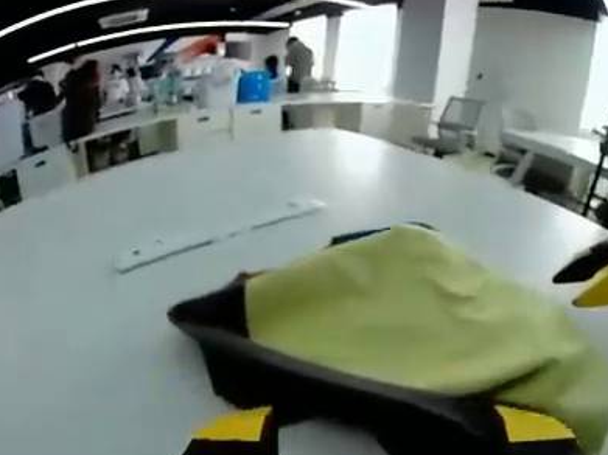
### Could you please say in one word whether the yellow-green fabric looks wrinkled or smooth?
Wrinkled

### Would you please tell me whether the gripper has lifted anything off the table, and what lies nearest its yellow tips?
It does not appear to have lifted anything, and a black item partly covered by yellow-green fabric lies nearest its tips.

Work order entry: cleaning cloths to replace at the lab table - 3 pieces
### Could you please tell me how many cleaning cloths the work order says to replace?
3 pieces

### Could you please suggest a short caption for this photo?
Green cloth on a white table

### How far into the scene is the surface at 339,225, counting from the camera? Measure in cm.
43.1

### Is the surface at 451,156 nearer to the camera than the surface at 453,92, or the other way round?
surface at 451,156

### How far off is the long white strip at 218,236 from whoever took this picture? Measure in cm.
41.0

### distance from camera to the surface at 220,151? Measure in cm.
83.9

